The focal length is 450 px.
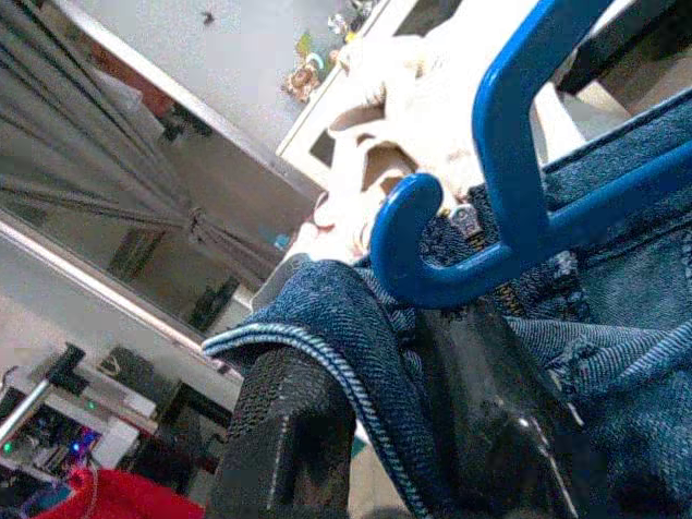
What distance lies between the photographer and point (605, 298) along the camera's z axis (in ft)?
0.386

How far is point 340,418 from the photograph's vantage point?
0.063 m

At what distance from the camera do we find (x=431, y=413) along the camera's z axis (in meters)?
0.069

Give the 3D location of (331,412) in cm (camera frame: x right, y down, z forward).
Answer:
(-0.2, 2.2, 6.2)

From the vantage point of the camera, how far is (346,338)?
0.067m

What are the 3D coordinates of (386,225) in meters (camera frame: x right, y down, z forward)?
(0.006, -0.005, 0.068)

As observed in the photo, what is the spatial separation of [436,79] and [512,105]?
0.258 m

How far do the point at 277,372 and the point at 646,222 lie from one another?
0.101m

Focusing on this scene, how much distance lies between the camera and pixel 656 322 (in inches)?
4.18

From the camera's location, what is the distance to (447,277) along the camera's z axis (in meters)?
0.073

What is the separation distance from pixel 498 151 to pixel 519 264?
0.021m

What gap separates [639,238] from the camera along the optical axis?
0.370 ft

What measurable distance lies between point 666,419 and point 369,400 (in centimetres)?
5.3

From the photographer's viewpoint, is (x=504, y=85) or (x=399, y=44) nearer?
(x=504, y=85)

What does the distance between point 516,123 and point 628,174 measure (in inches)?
0.90

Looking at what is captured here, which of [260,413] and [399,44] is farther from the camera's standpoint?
[399,44]

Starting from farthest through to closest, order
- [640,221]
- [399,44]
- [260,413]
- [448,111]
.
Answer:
1. [399,44]
2. [448,111]
3. [640,221]
4. [260,413]

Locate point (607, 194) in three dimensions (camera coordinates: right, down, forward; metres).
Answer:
(0.042, -0.010, 0.070)

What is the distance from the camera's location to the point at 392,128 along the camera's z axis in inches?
11.95

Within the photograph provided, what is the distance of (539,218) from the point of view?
2.75 inches

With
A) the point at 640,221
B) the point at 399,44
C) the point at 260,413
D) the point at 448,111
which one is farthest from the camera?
the point at 399,44

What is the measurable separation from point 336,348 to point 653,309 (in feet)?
0.295

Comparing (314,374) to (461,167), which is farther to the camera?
(461,167)
